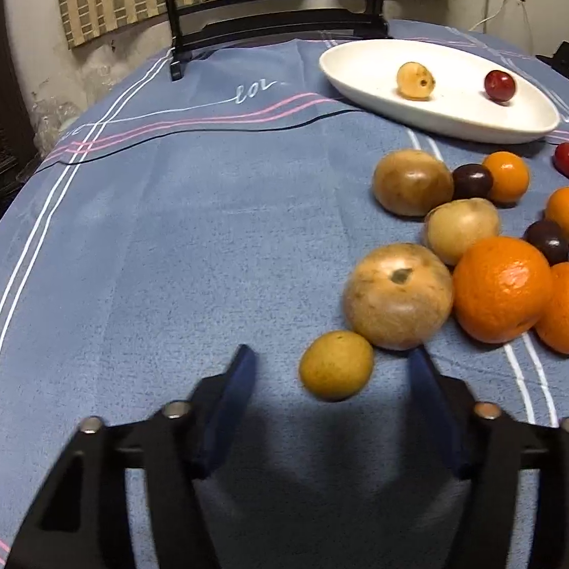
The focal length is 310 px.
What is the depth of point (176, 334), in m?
0.127
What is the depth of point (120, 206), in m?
0.177
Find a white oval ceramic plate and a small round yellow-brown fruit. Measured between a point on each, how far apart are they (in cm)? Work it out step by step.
White oval ceramic plate: pixel (437, 111), depth ≈ 18.7 cm
Small round yellow-brown fruit: pixel (336, 372), depth ≈ 10.0 cm
Difference in the image plane ≈ 16.1 cm
Depth difference = 18.7 - 10.0 = 8.7 cm
Distance = √(difference in the image plane² + depth difference²) = √(16.1² + 8.7²) = 18.3 cm
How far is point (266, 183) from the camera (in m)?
0.186
